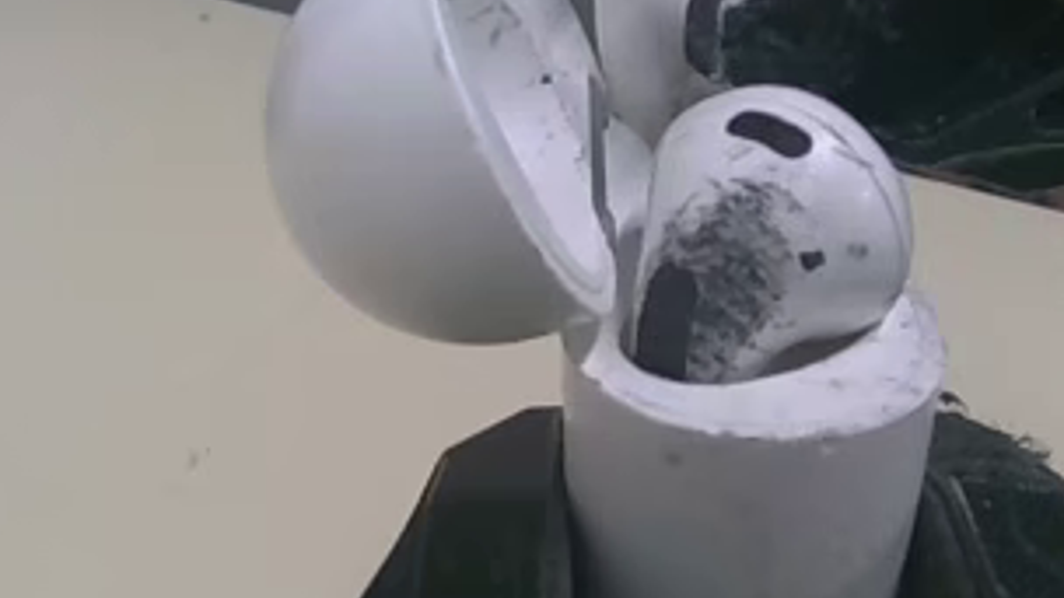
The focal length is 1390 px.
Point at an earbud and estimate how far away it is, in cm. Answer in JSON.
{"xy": [778, 246], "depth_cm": 6.8}
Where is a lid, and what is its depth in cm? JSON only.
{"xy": [435, 99], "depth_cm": 6.4}
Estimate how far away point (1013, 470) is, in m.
0.08
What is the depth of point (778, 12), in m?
0.08
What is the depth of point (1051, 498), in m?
0.07
